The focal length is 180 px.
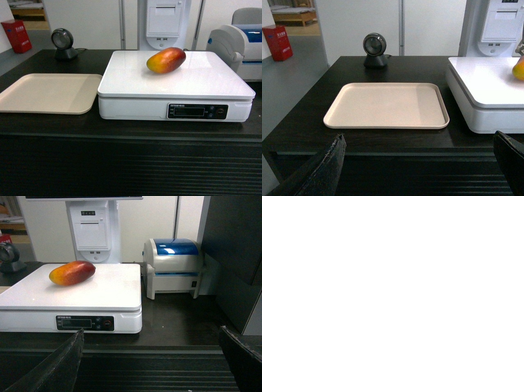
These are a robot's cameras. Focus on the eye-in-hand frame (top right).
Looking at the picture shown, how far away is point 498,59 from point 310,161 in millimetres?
628

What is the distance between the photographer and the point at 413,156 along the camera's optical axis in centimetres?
37.9

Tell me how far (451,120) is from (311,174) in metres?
0.408

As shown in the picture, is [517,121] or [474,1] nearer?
[517,121]

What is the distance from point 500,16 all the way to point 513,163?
0.612 metres

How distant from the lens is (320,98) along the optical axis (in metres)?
0.559

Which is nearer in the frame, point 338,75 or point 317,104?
point 317,104

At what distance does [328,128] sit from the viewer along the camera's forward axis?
439mm

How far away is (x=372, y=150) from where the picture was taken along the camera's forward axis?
1.252ft

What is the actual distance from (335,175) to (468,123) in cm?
35.2

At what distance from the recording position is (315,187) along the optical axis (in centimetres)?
7.4

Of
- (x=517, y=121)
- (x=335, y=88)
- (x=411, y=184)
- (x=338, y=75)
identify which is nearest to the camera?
(x=517, y=121)

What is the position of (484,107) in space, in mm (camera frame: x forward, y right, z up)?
(348, 179, -18)

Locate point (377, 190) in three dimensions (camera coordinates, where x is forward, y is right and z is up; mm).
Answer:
(424, -36, -215)

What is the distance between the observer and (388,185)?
0.415 m

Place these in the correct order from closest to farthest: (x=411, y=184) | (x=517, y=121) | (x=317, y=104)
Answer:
(x=517, y=121)
(x=411, y=184)
(x=317, y=104)

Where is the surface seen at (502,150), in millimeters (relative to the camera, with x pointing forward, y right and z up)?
(88, 55, -26)

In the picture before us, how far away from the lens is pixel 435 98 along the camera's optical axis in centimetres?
53.1

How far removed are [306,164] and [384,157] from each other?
32.1 cm

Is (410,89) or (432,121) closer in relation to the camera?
(432,121)

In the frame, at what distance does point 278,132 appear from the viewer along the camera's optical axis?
1.413 feet

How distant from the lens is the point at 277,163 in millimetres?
419

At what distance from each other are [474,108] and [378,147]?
211mm
